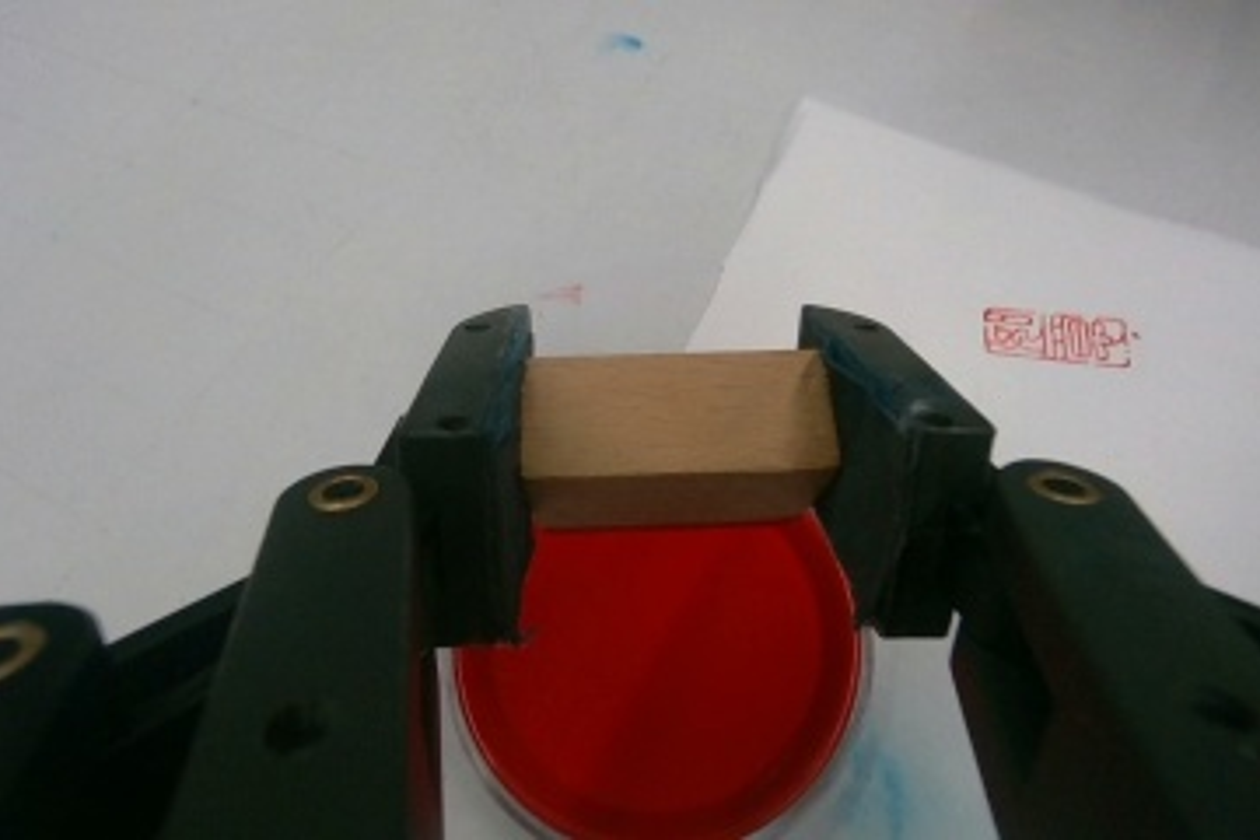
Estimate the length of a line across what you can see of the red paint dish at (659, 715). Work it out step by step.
Real size ≈ 7.2 cm
Opposite edges: (461, 696), (859, 669)
Size in pixels = √((859 - 461)² + (696 - 669)²) = 399 px
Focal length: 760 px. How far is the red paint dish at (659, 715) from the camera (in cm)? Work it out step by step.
Depth = focal length × real size / size in pixels = 760 × 7.2 / 399 = 13.7 cm
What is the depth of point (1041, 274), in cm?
18.6
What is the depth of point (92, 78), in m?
0.25
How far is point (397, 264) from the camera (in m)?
0.20
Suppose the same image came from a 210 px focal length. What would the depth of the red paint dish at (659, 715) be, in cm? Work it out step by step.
Depth = focal length × real size / size in pixels = 210 × 7.2 / 399 = 3.8 cm
